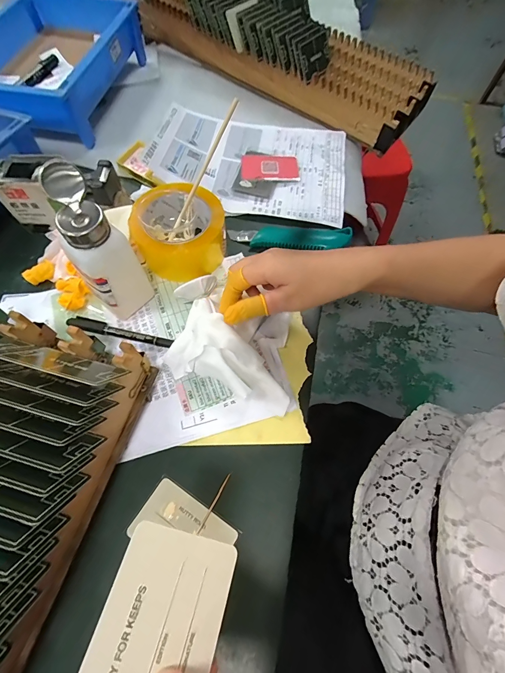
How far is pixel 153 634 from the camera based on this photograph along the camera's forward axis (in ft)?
0.44

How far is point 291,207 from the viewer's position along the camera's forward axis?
44.5 centimetres

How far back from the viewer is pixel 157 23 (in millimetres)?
594

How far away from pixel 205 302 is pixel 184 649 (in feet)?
0.91

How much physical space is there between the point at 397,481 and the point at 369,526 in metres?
0.06

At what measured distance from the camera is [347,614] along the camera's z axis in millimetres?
355

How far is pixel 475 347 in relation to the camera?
1.15 metres

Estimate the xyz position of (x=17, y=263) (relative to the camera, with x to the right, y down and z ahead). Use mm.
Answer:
(-307, -95, 405)

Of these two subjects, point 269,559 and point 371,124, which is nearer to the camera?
point 269,559

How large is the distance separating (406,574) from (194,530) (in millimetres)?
216

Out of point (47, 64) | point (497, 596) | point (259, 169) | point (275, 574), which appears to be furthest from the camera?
point (47, 64)

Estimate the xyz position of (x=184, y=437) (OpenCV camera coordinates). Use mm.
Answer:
(-67, 100, 309)

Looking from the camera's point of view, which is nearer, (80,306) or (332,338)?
(80,306)

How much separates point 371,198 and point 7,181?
0.96m

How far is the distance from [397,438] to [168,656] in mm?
380

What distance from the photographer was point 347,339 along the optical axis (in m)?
1.19

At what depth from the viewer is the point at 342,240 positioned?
40.6 cm

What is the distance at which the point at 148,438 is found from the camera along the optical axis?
309 mm

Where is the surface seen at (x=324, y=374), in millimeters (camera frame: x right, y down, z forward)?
(262, 140, 1134)

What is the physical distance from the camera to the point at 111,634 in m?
0.13

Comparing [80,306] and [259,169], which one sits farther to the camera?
[259,169]

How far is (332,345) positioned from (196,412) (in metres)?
0.94

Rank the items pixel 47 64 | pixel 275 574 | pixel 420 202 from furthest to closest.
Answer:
pixel 420 202, pixel 47 64, pixel 275 574
